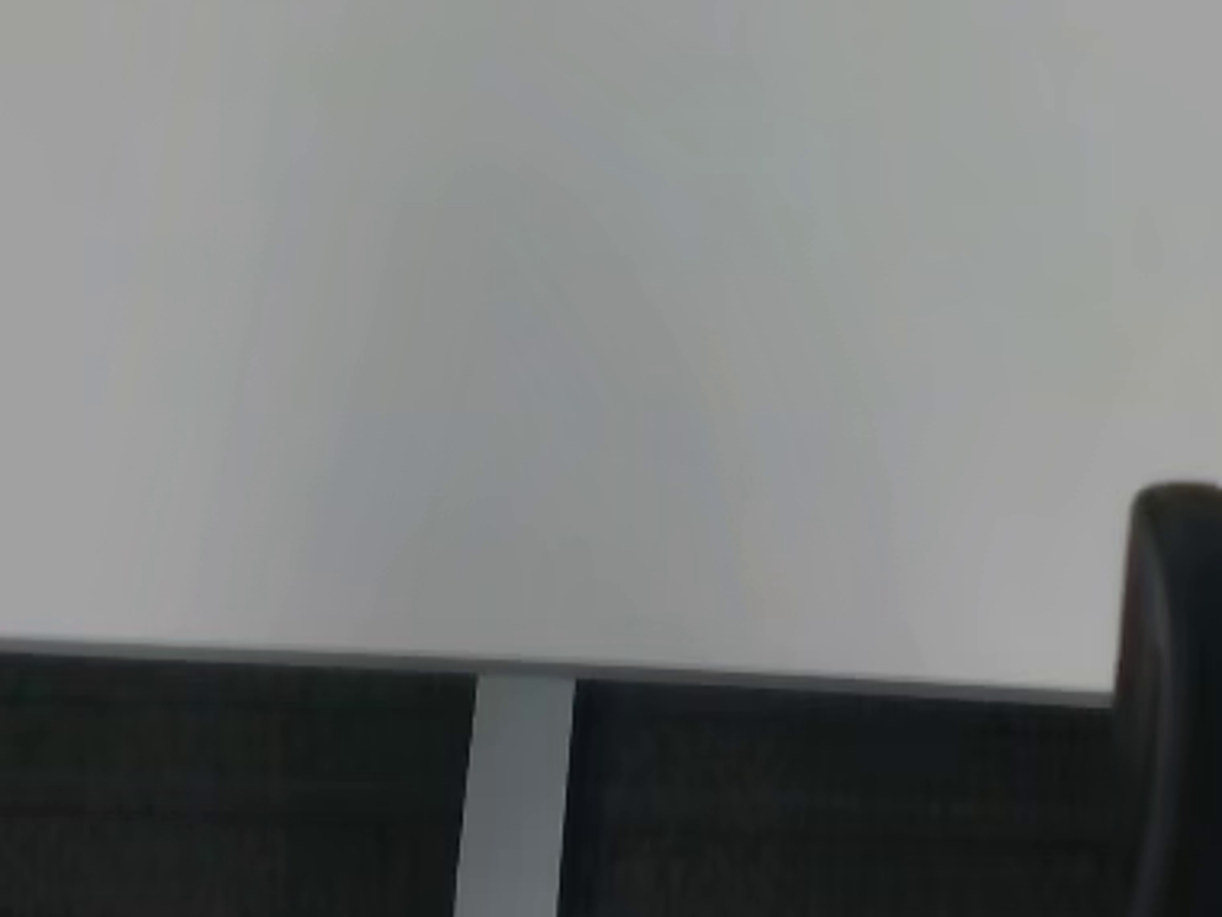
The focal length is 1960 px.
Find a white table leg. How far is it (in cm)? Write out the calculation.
Location: (512, 831)
Edges: (465, 798), (565, 806)
Size in the image = sqrt((565 - 465)^2 + (806 - 798)^2) = 100 px
Actual size ≈ 6.1 cm
Depth = focal length * actual size / size in the image = 1960 * 6.1 / 100 = 119.6 cm
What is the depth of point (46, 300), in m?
0.511
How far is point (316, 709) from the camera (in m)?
1.248
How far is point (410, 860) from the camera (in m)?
1.209
